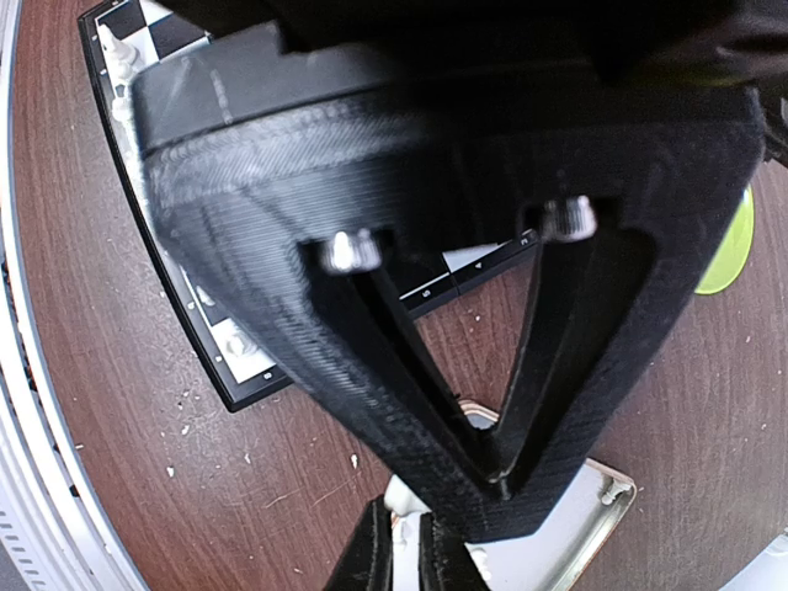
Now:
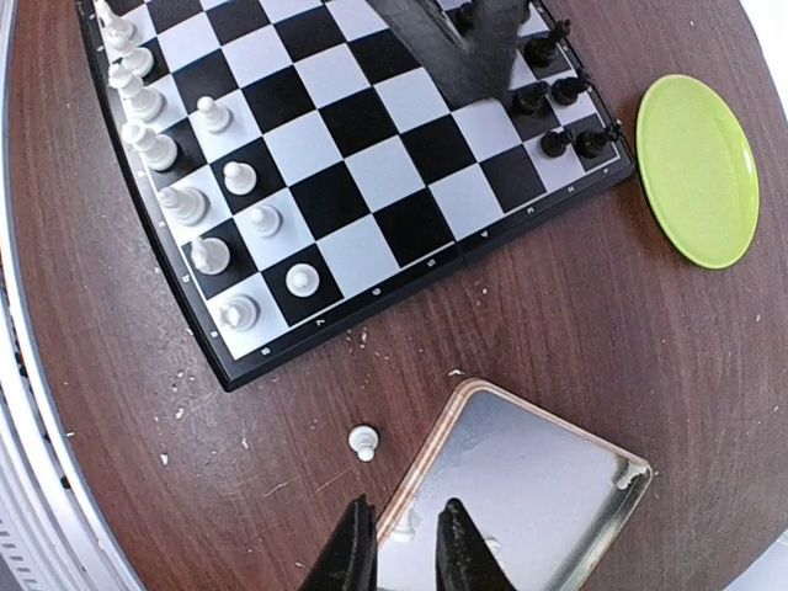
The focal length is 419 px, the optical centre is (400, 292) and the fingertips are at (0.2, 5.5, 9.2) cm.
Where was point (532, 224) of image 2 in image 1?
[526, 254]
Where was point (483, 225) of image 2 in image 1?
[477, 257]
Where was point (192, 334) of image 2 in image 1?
[197, 356]
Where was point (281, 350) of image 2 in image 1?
[282, 375]
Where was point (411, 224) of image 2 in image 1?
[408, 257]
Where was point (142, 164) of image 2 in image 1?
[146, 192]
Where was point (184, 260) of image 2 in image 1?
[188, 287]
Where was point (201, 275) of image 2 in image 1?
[205, 304]
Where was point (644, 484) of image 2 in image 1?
[628, 500]
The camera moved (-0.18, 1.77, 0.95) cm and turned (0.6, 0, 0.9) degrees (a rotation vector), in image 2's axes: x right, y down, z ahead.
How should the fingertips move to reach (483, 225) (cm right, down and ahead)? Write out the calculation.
Match in image 1: (477, 257)
Lens distortion: small
Corrected for the turn = (477, 257) rotated by (-0.6, 0, -0.9) degrees = (476, 260)
Shift in y = 260 - 225 = 35 px
Pixels from centre = 260 - 292 = -32 px
Depth = (focal length * move down - pixels from centre * move ahead) / shift = (419 * 1.77 - (-32) * 0.95) / 35 = (741.63 - (-30.4)) / 35 = 772.03 / 35 = 22.1 cm
Right of the camera = (x - centre x) * depth / focal length = (483 - 400) * 22.1 / 419 = 4.4 cm
Down from the camera = (y - centre y) * depth / focal length = (225 - 292) * 22.1 / 419 = -3.5 cm
From the fingertips = (right, down, depth) - fingertips = (4.4, -3.5, 22.1) - (0.2, 5.5, 9.2) = (4.2, -9.0, 12.9) cm
Between the fingers? no
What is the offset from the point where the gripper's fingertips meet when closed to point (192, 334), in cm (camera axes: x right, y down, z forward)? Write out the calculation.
Match in image 1: (197, 356)
Lens distortion: too large to triangulate
Estimated depth: about 19.4 cm
Right of the camera: about -10.5 cm
Down from the camera: about 2.1 cm
From the fingertips = (right, down, depth) - fingertips = (-10.5, 2.1, 19.4) - (0.2, 5.5, 9.2) = (-10.7, -3.4, 10.2) cm
Between the fingers? no
